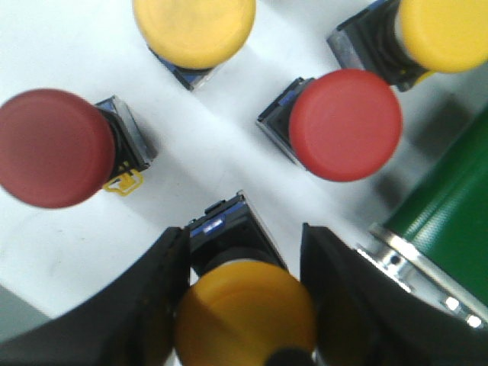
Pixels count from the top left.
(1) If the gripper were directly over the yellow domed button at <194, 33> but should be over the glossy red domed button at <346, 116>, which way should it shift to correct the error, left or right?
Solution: Right
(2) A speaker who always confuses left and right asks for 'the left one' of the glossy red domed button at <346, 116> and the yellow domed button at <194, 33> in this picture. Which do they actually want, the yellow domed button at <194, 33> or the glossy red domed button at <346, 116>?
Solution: The glossy red domed button
